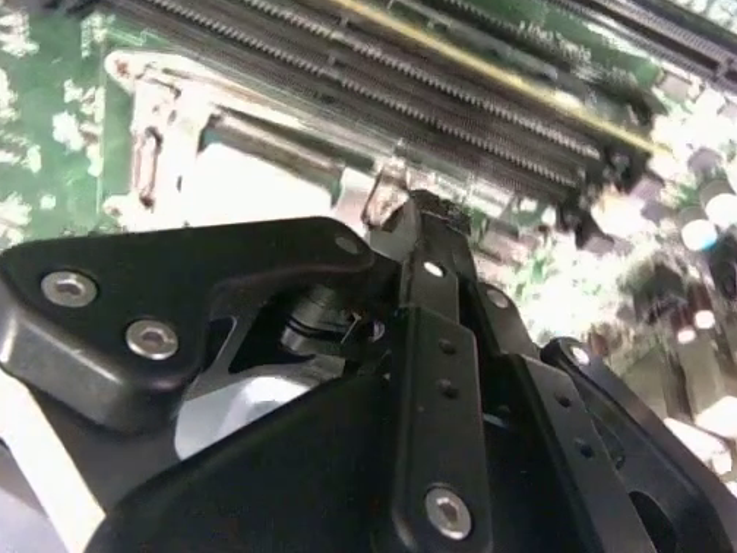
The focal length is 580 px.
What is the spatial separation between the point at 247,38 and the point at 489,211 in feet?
0.26

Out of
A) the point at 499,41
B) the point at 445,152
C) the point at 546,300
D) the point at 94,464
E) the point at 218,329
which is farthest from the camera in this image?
the point at 546,300

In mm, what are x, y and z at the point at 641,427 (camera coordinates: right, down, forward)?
(48, 27, 101)

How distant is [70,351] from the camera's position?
65 mm

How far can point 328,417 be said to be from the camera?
3.03 inches

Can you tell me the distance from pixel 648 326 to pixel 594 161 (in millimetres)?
69

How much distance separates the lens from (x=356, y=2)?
0.424 ft

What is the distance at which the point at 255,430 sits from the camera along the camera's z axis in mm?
71

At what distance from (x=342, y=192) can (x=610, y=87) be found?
0.07 metres

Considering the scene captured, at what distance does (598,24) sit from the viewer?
0.390 feet

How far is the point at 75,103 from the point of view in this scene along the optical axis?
172mm

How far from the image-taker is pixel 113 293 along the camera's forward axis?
0.241 ft

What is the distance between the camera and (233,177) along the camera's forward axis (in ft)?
0.56

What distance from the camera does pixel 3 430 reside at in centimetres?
7.3

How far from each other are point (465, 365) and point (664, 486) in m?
0.04

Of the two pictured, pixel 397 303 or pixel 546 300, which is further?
pixel 546 300

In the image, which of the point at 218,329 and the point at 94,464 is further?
the point at 218,329

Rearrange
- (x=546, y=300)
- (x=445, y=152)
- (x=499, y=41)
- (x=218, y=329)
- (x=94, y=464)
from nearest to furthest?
1. (x=94, y=464)
2. (x=218, y=329)
3. (x=499, y=41)
4. (x=445, y=152)
5. (x=546, y=300)

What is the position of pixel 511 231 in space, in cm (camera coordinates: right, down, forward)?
(4.2, -1.3, 16.9)

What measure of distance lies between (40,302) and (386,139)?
107 mm

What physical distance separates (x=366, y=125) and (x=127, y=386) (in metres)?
0.11

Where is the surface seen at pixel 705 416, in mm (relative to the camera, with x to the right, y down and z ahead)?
(100, 41, 168)

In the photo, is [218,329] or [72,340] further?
[218,329]
